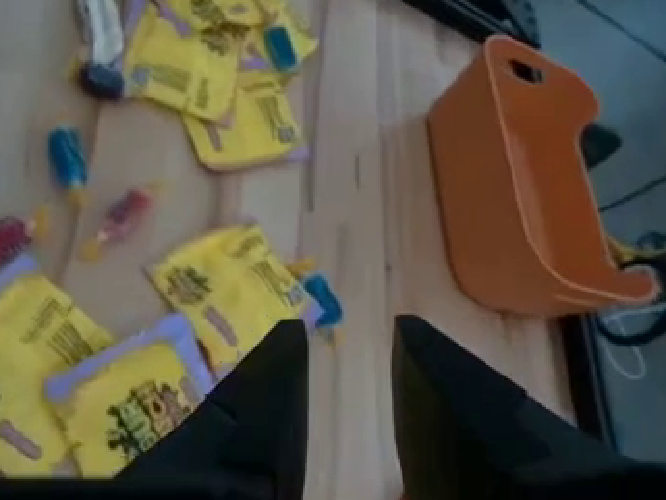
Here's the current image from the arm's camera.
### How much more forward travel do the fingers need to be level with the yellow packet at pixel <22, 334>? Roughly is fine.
6 inches

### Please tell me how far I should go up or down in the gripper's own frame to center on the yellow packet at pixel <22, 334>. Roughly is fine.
Down by 3 inches

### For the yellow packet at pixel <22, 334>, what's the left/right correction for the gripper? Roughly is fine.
Left by 5 inches

